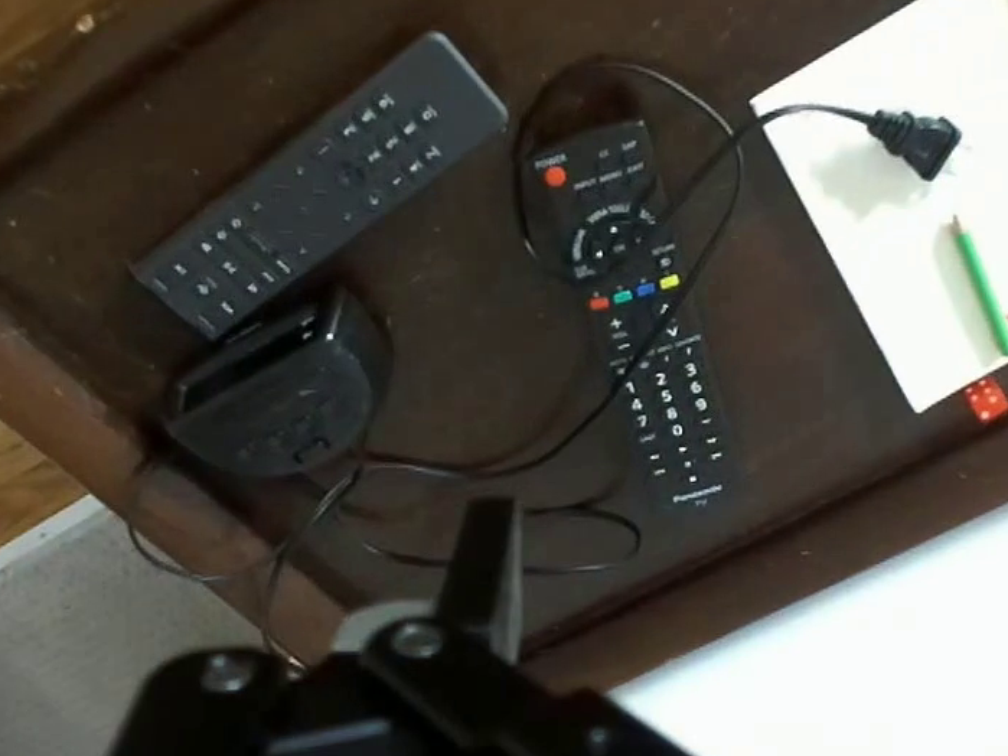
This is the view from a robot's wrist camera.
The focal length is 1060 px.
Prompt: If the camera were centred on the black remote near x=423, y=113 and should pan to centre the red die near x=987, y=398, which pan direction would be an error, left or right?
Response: left

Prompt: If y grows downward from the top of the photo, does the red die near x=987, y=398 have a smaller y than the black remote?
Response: no

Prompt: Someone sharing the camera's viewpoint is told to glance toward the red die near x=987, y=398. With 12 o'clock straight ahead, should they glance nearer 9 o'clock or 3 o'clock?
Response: 3 o'clock

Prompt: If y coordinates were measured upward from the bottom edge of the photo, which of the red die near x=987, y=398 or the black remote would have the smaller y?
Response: the red die

